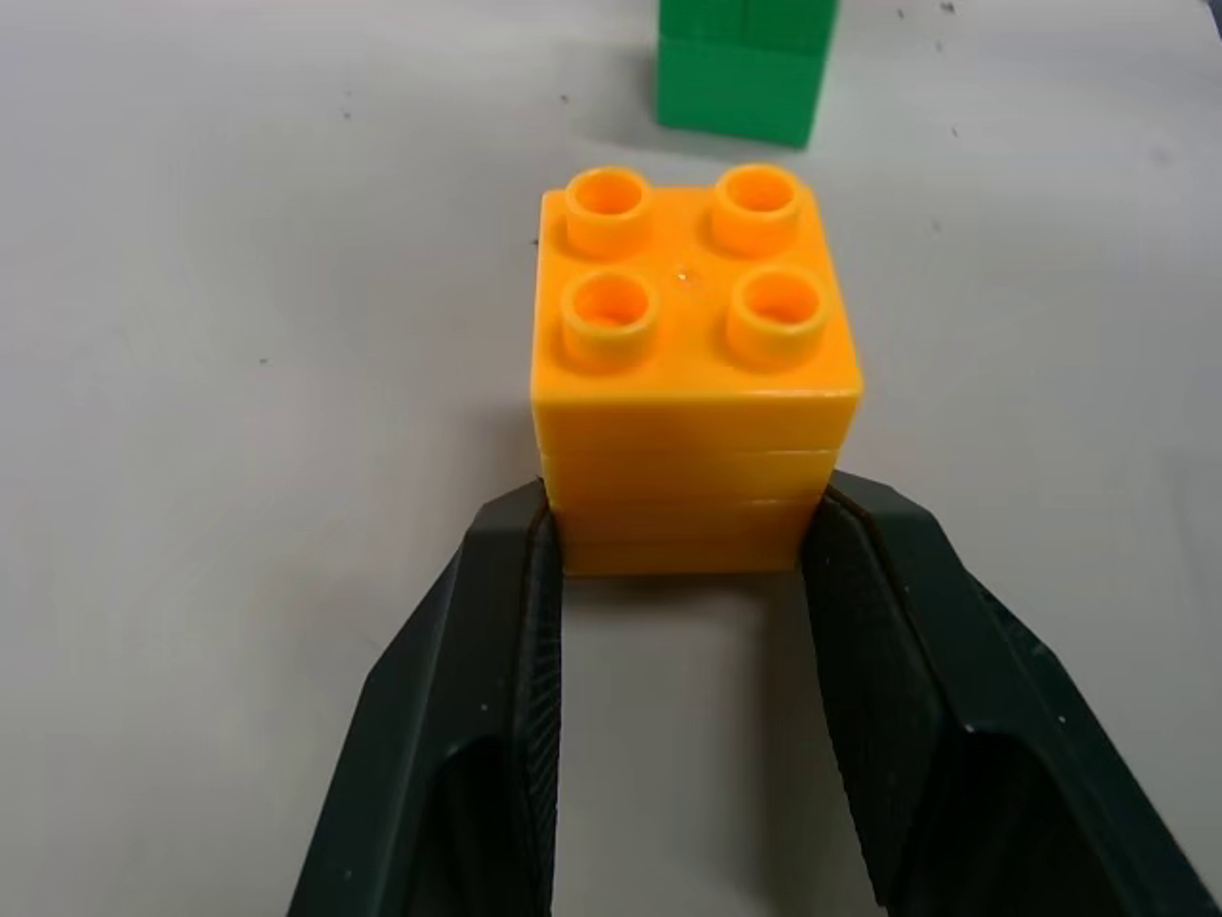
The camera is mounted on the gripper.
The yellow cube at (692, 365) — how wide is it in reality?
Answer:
3.3 centimeters
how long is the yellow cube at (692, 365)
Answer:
4.7 centimeters
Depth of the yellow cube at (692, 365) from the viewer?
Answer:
7.6 centimeters
